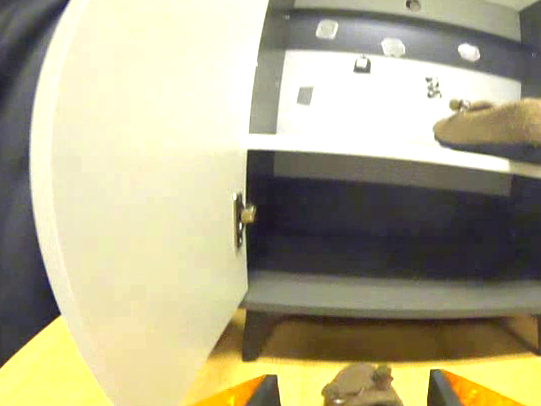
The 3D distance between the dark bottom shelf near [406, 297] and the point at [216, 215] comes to 10.2 inches.
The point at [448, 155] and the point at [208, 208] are 9.8 inches apart.
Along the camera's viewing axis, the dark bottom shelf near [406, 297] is 14.2 inches out.
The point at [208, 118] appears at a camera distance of 10.1 inches.
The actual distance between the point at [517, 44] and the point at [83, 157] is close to 30.6 inches.
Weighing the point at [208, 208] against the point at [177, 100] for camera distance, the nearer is the point at [177, 100].
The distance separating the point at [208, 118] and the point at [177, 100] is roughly 2.1 inches.
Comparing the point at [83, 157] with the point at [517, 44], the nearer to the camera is the point at [83, 157].
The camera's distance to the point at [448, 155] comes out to 11.8 inches.
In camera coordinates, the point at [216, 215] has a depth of 11.9 inches.
